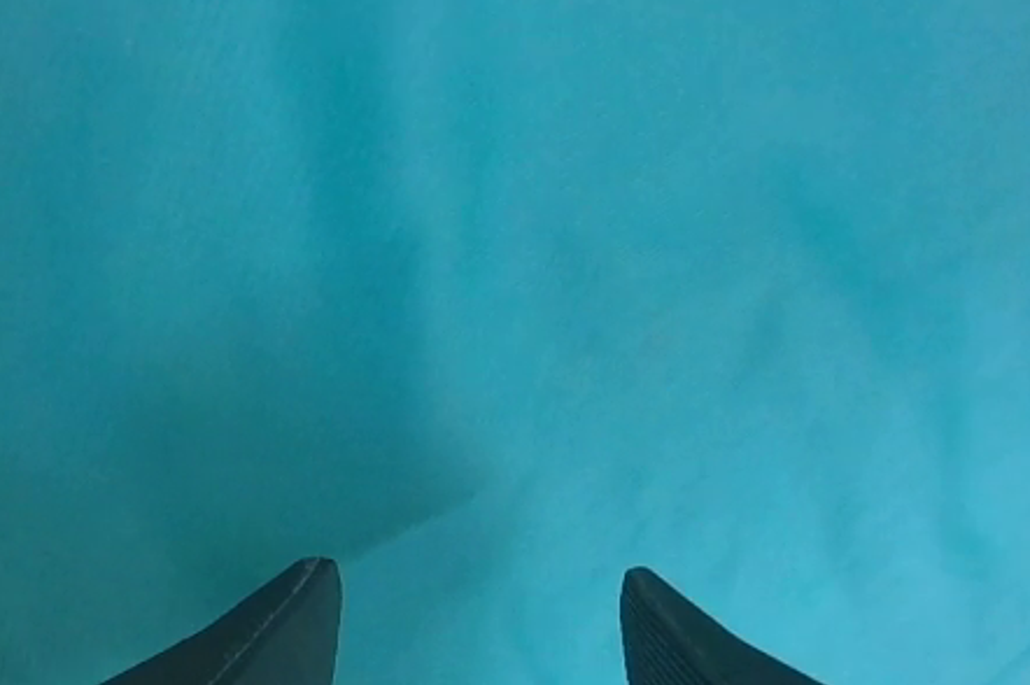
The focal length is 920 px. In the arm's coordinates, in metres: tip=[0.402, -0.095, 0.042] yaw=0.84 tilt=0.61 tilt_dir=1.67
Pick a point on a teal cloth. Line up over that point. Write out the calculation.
Teal cloth: at (770, 255)
Going straight down, the gripper lands at: (413, 517)
Error right in the picture ≈ 0.075 m
Error up in the picture ≈ 0.042 m
Picture right, in the arm's axes = (cos(yaw), sin(yaw)) = (cos(0.84), sin(0.84)) = (0.667, 0.745)
Picture up, in the arm's axes = (-sin(yaw), cos(yaw)) = (-0.745, 0.667)
Move = error right × picture right + error up × picture up = 0.075 × (0.667, 0.745) + 0.042 × (-0.745, 0.667) = (0.019, 0.084) m
New position = tip + move = (0.402, -0.095) + (0.019, 0.084) = (0.421, -0.011) m
Length of the move = √(0.019² + 0.084²) = 0.086 m
Lined up to begin with (within 0.02 m)? 0.086 ≥ 0.02, so no
